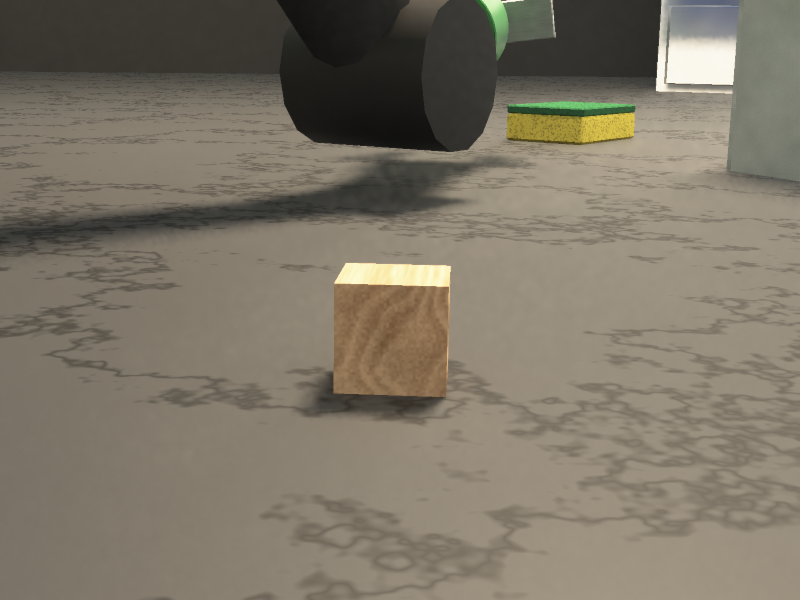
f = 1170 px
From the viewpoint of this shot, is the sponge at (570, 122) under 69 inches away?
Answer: yes
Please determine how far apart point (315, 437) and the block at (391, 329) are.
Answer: ~1.2 inches
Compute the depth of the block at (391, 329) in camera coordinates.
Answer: ~8.8 inches
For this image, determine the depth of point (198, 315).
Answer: ~11.4 inches
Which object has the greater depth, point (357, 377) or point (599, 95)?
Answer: point (599, 95)
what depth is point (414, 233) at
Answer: ~16.7 inches
